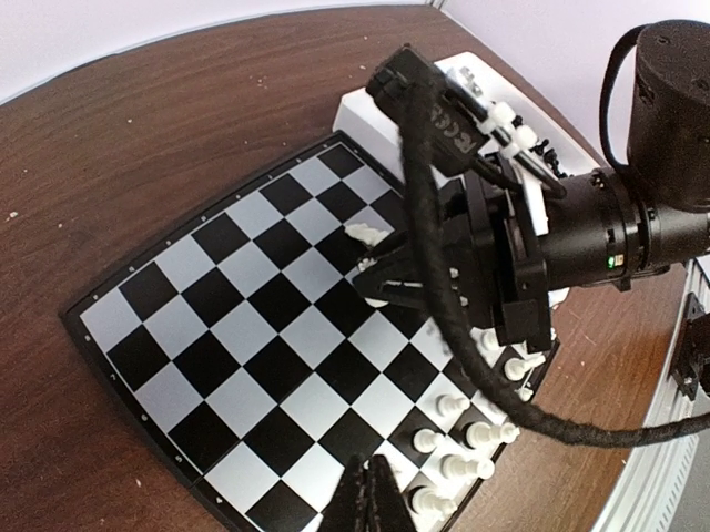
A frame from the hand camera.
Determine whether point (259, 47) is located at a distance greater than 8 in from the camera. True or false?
True
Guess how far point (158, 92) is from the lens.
12.1 in
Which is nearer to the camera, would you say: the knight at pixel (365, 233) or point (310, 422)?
Point (310, 422)
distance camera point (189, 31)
14.5 in
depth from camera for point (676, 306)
17.0 in
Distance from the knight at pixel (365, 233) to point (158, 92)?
10.3 in
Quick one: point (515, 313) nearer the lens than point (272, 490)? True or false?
True
